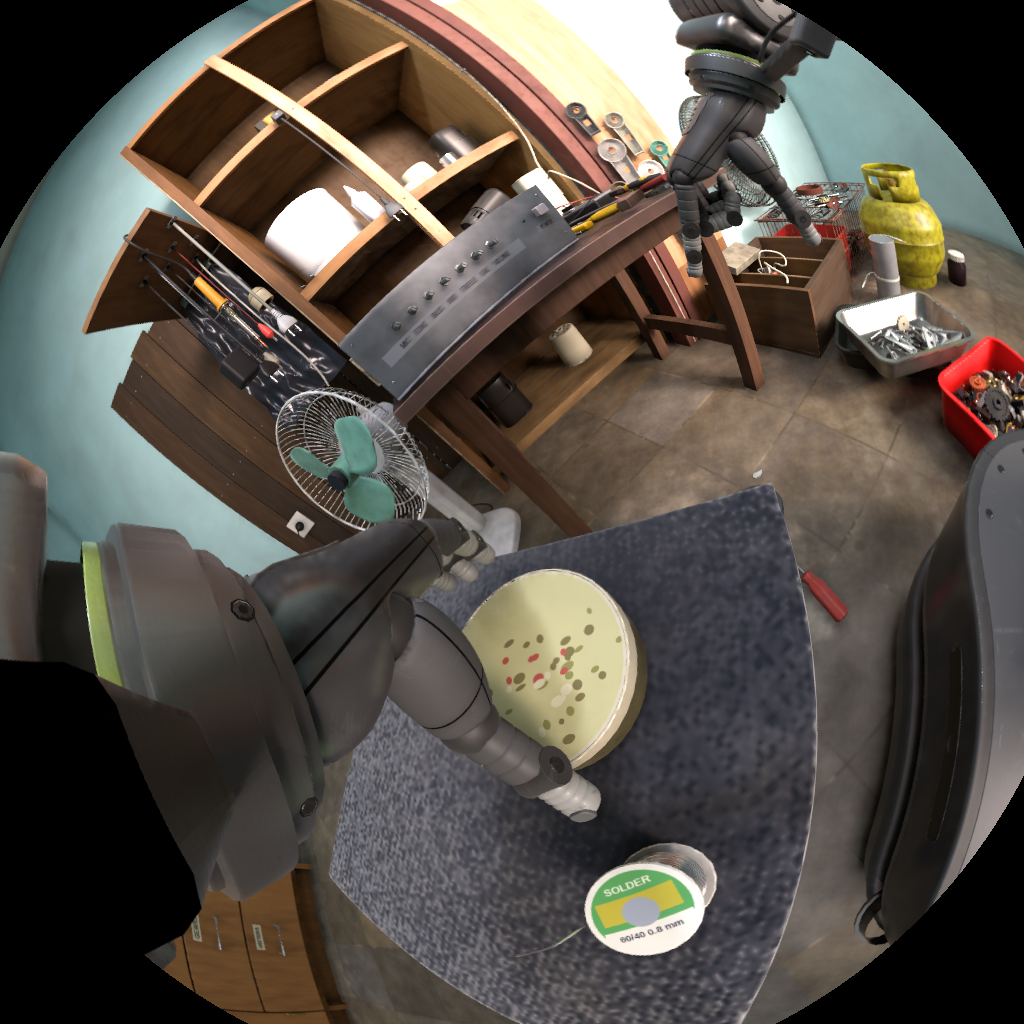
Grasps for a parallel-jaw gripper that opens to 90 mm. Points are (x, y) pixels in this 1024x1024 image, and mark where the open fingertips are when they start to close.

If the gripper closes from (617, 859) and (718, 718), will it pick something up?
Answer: No

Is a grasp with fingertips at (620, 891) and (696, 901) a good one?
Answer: No

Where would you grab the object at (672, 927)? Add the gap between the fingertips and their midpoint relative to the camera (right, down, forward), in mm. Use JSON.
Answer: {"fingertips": [[597, 851], [727, 921]], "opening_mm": 63, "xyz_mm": [54, 136, 62]}

